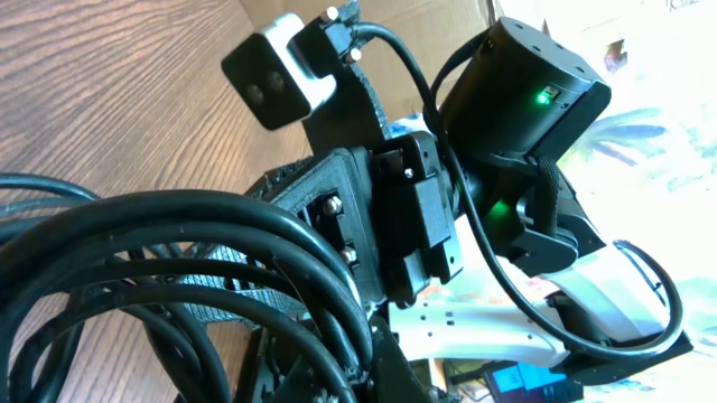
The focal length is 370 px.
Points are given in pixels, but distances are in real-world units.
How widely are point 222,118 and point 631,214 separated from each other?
3.723 ft

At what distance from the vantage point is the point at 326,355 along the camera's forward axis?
2.70 inches

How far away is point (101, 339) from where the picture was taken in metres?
0.28

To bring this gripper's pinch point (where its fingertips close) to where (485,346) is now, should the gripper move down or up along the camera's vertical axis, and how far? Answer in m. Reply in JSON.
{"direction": "down", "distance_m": 0.118}

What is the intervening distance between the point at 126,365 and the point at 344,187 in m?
0.27

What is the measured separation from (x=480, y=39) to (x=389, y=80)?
0.62 meters

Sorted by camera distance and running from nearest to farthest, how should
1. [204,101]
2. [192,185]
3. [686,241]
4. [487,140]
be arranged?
[487,140]
[192,185]
[204,101]
[686,241]

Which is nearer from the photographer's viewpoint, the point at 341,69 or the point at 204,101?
the point at 341,69

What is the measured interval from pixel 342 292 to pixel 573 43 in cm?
86.8

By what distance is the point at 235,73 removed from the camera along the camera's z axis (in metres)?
0.17

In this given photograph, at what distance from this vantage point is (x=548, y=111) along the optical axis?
19.2 centimetres

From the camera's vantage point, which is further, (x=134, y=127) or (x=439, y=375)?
(x=439, y=375)

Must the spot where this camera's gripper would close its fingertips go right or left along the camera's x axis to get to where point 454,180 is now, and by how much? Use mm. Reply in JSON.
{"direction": "right", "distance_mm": 55}

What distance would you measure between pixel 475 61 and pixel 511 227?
102mm

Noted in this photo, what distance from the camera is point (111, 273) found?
69mm

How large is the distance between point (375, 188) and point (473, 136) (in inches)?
3.37

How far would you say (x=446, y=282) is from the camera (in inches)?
6.00

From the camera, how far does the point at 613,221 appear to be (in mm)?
1072

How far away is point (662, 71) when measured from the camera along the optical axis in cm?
77.3

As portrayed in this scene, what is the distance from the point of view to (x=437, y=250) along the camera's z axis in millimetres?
151

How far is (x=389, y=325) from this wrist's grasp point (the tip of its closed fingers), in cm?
30.6

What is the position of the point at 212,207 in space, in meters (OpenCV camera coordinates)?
(-0.026, 0.001, 0.065)

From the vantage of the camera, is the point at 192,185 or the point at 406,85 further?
the point at 406,85

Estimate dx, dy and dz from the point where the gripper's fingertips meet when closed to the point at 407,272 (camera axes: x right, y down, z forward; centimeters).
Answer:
(2.0, -0.5, 5.3)

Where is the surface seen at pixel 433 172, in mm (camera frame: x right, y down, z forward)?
(30, -12, 151)

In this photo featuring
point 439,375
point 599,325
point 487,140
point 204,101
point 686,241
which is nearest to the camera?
point 487,140

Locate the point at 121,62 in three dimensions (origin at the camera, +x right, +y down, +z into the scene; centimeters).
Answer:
(-24.9, -14.7, 37.8)
